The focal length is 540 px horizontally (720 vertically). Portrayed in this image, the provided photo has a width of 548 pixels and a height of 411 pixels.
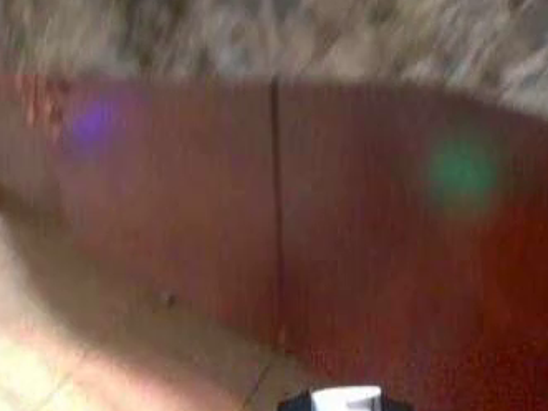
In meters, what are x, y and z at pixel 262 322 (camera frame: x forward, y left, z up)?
(0.754, 0.015, -0.123)

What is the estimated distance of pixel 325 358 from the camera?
71.6 cm

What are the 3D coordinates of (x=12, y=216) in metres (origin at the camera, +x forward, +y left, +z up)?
(1.319, 0.611, -0.022)

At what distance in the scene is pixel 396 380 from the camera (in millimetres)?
649

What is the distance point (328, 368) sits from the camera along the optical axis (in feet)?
2.358

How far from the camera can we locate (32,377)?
104.0 centimetres

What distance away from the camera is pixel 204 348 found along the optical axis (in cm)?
106.1

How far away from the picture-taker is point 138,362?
105.2 centimetres

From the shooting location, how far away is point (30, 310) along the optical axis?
1139mm

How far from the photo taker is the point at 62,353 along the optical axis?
1071 millimetres

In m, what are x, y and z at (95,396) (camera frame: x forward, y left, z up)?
(1.013, 0.328, -0.266)

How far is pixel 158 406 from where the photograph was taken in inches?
39.12
